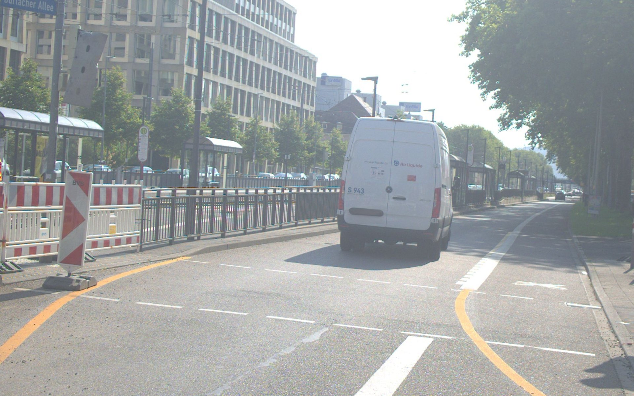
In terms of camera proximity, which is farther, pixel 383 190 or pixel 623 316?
pixel 383 190

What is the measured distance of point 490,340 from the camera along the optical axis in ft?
36.4

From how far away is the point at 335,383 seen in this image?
827 centimetres

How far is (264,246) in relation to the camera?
20993 mm

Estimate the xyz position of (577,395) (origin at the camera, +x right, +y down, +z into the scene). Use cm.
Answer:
(201, 153, 865)

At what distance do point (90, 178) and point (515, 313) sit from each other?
5323 millimetres

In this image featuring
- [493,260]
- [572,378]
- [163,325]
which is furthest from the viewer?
[493,260]

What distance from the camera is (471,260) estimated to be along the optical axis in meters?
22.0

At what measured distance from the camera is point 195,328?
10252 millimetres

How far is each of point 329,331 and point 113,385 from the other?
3.45m

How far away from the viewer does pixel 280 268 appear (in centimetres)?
1680

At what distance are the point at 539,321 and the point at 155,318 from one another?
474cm

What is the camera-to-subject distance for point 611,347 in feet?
37.0

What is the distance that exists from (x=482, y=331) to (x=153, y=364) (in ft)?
14.7

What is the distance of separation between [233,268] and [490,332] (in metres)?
5.51

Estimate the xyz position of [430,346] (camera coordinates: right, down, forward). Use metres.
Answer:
(1.05, 1.38, 10.33)

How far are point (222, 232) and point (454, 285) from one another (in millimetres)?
5564

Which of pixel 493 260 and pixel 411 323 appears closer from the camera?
pixel 411 323

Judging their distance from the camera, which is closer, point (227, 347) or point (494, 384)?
point (494, 384)

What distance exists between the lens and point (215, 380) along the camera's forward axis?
26.5 feet

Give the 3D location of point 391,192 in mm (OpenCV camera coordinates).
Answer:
(1408, -29, 20817)

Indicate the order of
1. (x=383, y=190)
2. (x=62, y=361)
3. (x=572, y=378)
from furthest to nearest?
1. (x=383, y=190)
2. (x=572, y=378)
3. (x=62, y=361)

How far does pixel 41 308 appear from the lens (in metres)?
10.9
